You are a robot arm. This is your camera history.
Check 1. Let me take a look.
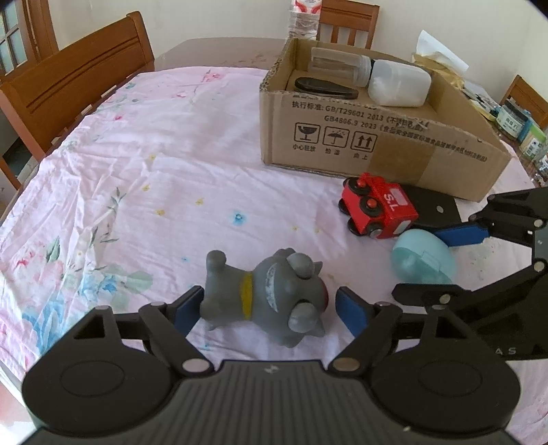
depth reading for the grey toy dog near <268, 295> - 4.8 in.
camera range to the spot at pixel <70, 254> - 6.6 in.
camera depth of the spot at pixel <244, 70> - 14.2 in.
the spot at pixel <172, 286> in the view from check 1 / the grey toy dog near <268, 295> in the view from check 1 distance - 3.1 in.
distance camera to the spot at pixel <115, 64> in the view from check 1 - 15.5 in.
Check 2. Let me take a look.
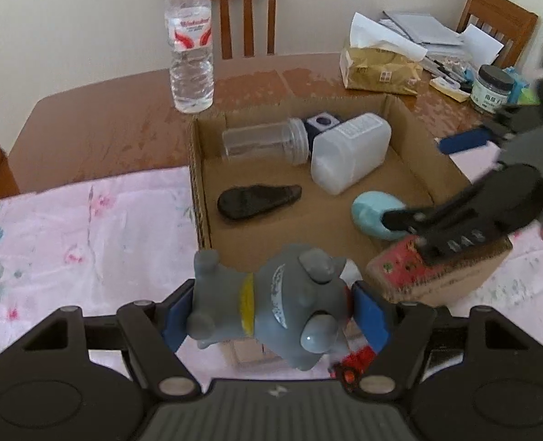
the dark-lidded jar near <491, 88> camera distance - 18.5 in.
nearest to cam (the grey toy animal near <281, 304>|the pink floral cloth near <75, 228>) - The grey toy animal.
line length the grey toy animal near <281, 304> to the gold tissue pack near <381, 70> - 19.5 in.
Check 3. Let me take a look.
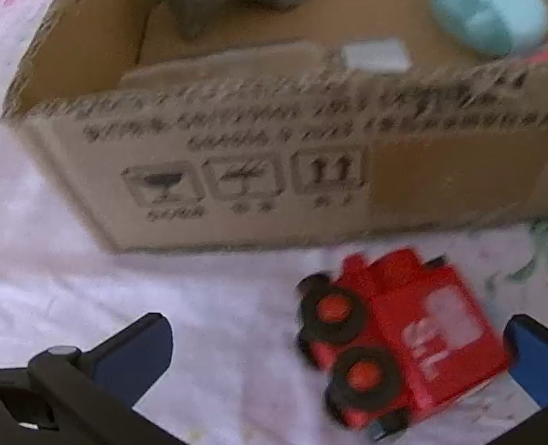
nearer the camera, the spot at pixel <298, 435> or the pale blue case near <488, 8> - The spot at pixel <298, 435>.
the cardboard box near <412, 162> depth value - 5.4 in.
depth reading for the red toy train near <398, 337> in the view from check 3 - 5.2 in.
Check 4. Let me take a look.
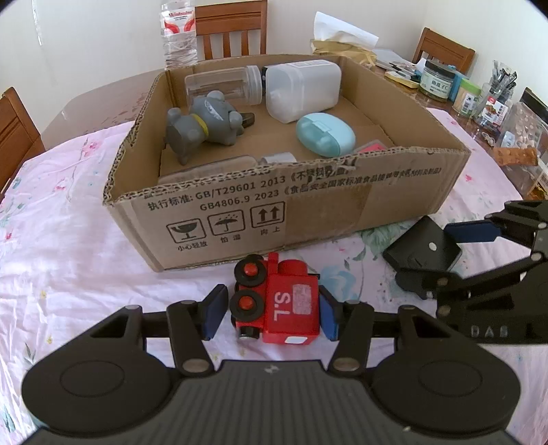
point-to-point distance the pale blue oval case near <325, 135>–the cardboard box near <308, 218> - 3.7 in.
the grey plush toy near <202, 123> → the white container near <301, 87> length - 4.5 in.
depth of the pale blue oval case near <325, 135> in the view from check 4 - 8.3 in.
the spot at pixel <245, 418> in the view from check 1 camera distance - 1.6 in.
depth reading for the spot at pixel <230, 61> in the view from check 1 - 16.2 in.
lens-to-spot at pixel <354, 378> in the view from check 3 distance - 5.0 in.
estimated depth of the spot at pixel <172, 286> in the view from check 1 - 6.4 in.
